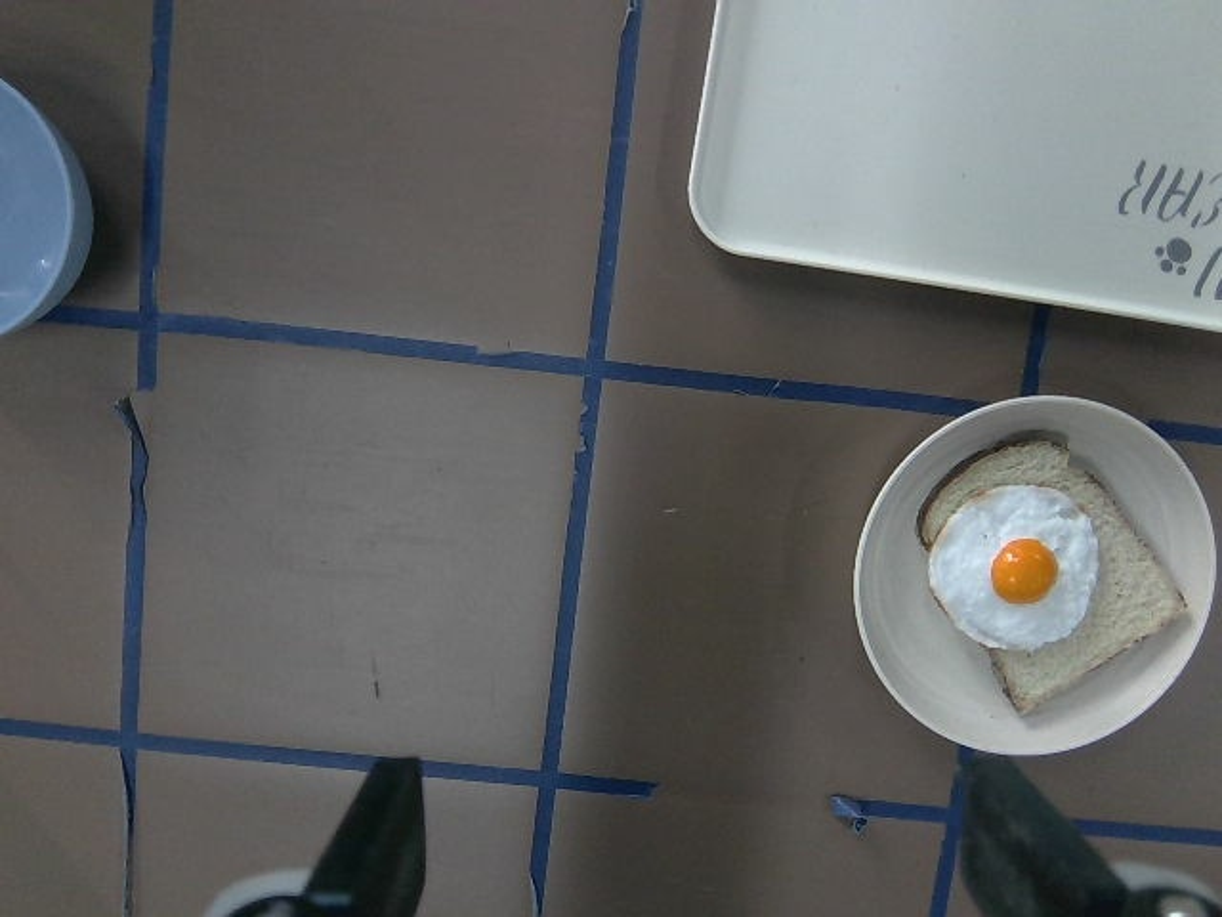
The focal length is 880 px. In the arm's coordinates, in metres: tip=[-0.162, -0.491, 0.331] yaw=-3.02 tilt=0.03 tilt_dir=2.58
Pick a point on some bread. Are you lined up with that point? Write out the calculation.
Bread: pixel (1135, 602)
Spot straight below the gripper: (626, 491)
Gap right in the image: about 0.279 m
Gap up in the image: about -0.062 m
Image right, in the arm's axes = (cos(yaw), sin(yaw)) = (cos(-3.02), sin(-3.02)) = (-0.993, -0.121)
Image up, in the arm's axes = (-sin(yaw), cos(yaw)) = (0.121, -0.993)
Move = gap right * image right + gap up * image up = 0.279 * (-0.993, -0.121) + (-0.062) * (0.121, -0.993) = (-0.285, 0.028) m
New position = tip + move = (-0.162, -0.491) + (-0.285, 0.028) = (-0.447, -0.463) m
Distance to move = sqrt((-0.285)^2 + 0.028^2) = 0.286 m
Lined up (within 0.02 m)? 0.286 >= 0.02, so no
